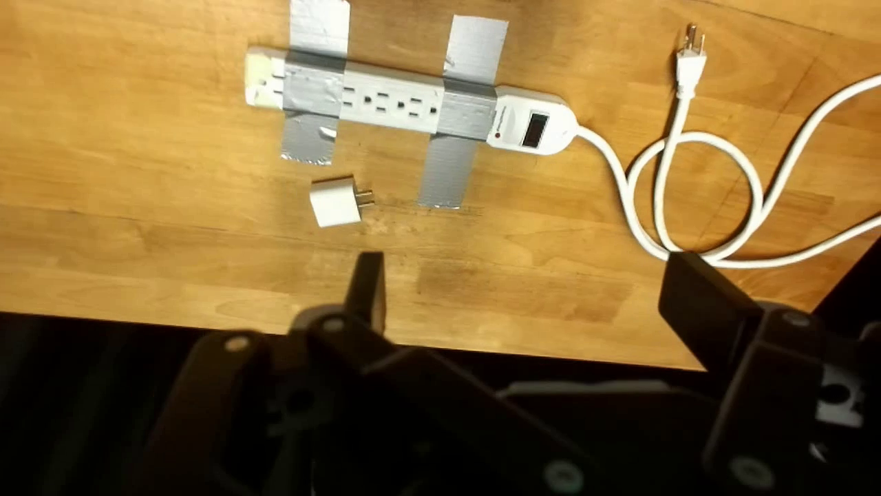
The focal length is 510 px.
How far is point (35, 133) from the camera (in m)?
0.456
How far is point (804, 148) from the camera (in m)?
0.528
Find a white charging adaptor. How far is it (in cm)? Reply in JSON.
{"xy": [335, 202], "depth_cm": 50.4}
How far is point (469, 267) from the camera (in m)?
0.584
